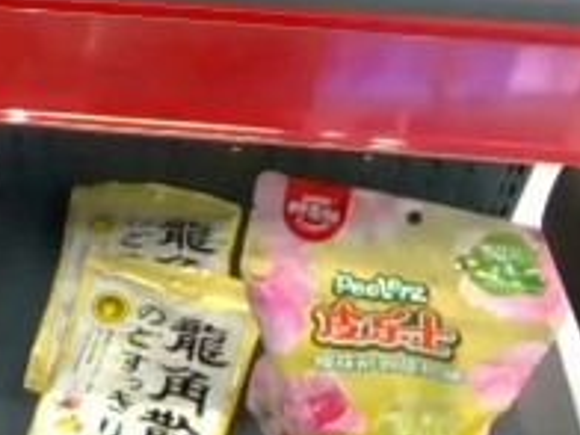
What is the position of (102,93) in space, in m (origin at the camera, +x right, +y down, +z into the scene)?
(-0.055, -0.037, 0.286)

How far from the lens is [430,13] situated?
286 millimetres

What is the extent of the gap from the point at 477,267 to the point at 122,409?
0.803 feet

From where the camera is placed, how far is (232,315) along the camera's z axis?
69.8 centimetres

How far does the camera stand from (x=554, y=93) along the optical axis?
298 millimetres

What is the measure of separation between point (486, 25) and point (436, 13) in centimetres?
1.4

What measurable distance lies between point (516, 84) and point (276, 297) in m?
0.297

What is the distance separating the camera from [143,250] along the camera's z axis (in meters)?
0.718

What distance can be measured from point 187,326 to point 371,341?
0.158 meters

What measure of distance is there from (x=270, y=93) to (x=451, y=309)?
11.41 inches

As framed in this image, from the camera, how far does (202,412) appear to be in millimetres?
643

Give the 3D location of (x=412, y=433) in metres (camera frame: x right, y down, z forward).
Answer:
(0.071, 0.131, 0.608)

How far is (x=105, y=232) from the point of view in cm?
72.6

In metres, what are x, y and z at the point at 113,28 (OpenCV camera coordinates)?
(-0.050, -0.054, 0.277)

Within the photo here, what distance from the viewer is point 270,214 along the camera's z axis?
555 millimetres

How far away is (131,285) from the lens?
0.691m

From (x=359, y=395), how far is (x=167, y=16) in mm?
365

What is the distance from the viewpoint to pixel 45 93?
0.285 meters
